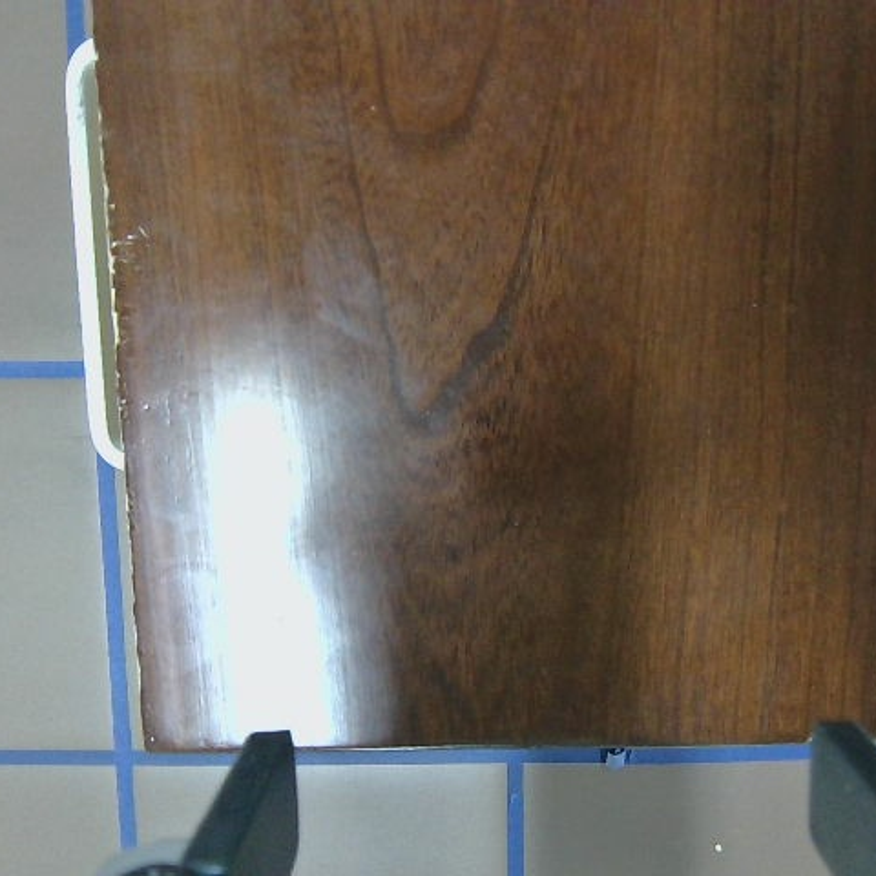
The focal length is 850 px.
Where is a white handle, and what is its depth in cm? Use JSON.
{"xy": [81, 110], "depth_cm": 31.9}
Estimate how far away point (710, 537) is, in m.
0.285
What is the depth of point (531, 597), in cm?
28.8
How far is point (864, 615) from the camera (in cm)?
28.6
